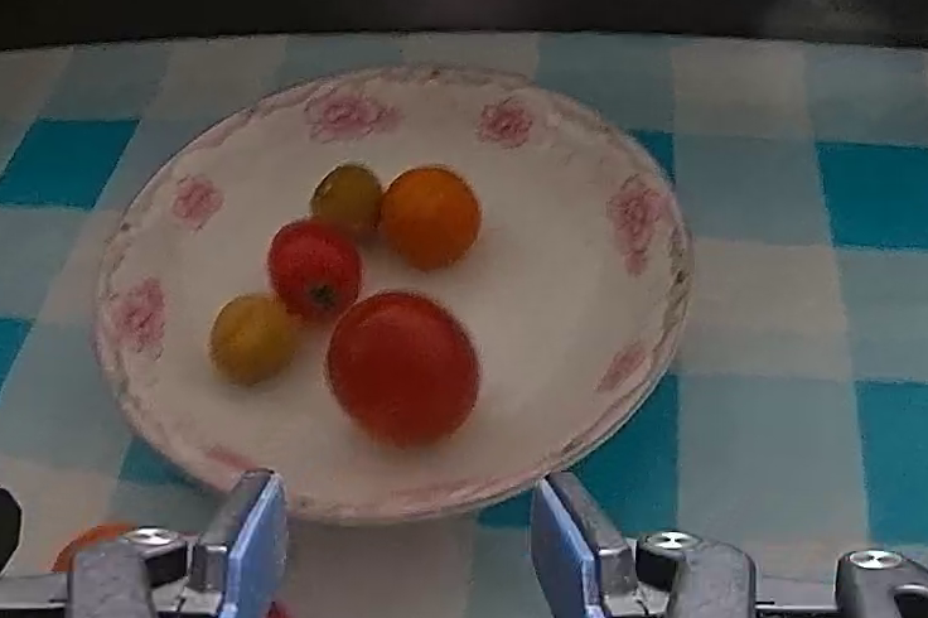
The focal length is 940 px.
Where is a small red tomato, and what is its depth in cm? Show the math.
Pixel: (312, 257)
Opposite edges: (282, 301), (347, 236)
Size in pixels = sqrt((347 - 282)^2 + (301 - 236)^2) = 92 px
Real size: about 2.8 cm
Depth = focal length * real size / size in pixels = 940 * 2.8 / 92 = 28.6 cm
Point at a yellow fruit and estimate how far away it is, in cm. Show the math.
Pixel: (256, 337)
Opposite edges: (219, 372), (284, 307)
Size in pixels = sqrt((284 - 219)^2 + (372 - 307)^2) = 92 px
Real size: about 2.8 cm
Depth = focal length * real size / size in pixels = 940 * 2.8 / 92 = 28.6 cm
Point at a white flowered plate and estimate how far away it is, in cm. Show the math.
Pixel: (571, 291)
Opposite edges: (97, 295), (687, 295)
Size in pixels = 687 - 97 = 590 px
Real size: about 17.8 cm
Depth = focal length * real size / size in pixels = 940 * 17.8 / 590 = 28.4 cm
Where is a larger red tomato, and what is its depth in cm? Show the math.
Pixel: (402, 360)
Opposite edges: (347, 312), (460, 425)
Size in pixels = sqrt((460 - 347)^2 + (425 - 312)^2) = 160 px
Real size: about 4.3 cm
Depth = focal length * real size / size in pixels = 940 * 4.3 / 160 = 25.3 cm
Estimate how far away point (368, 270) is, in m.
0.312
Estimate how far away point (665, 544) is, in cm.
10.4
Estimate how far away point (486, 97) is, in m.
0.334
